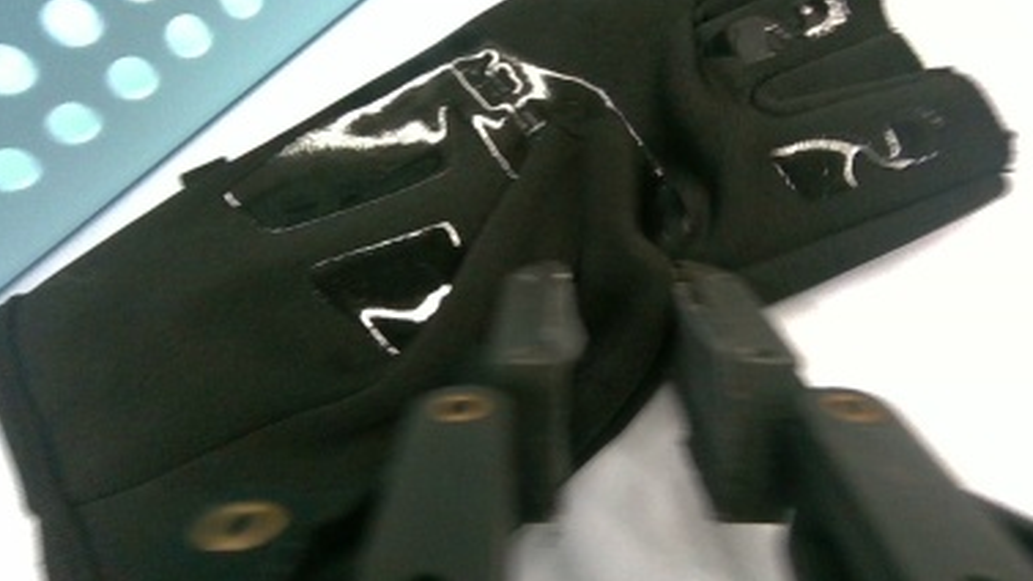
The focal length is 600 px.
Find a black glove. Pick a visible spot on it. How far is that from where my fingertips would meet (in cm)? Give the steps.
Where the fingertips would meet: at (612, 325), depth ≈ 11.2 cm
Black glove: at (686, 108), depth ≈ 11.8 cm
Ahead = object depth - fingertip depth = 11.8 - 11.2 = 0.6 cm
Right of the fingertips ≈ 1.5 cm
Down from the fingertips ≈ -4.3 cm
Total distance = sqrt(ahead^2 + right^2 + down^2) = sqrt(0.6^2 + 1.5^2 + (-4.3)^2) = 4.6 cm
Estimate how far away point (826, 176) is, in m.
0.109
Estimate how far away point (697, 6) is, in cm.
13.4
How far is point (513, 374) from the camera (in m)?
0.076
